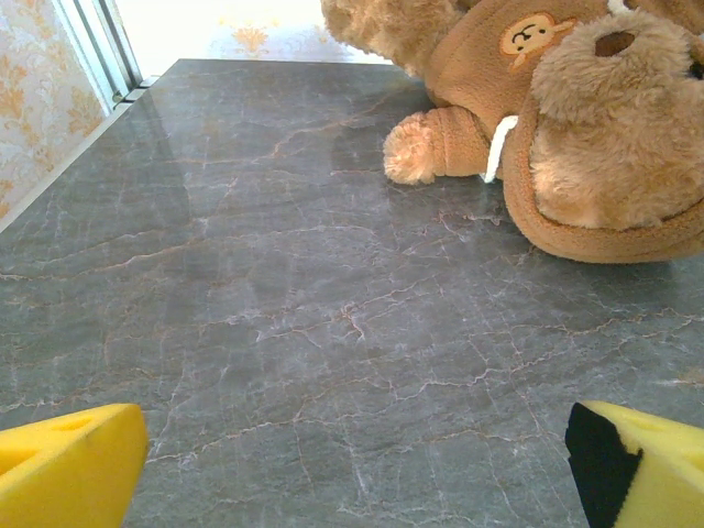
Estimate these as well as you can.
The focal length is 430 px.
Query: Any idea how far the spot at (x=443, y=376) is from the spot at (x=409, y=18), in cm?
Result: The distance is about 25.2cm.
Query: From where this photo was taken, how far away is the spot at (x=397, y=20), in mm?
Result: The depth is 307mm.
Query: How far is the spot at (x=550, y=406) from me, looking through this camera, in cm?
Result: It's about 17.7cm away.
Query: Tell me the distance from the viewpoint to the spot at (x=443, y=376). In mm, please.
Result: It's roughly 188mm from the lens.
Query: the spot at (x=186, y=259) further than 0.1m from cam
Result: yes
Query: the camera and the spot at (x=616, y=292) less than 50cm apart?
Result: yes
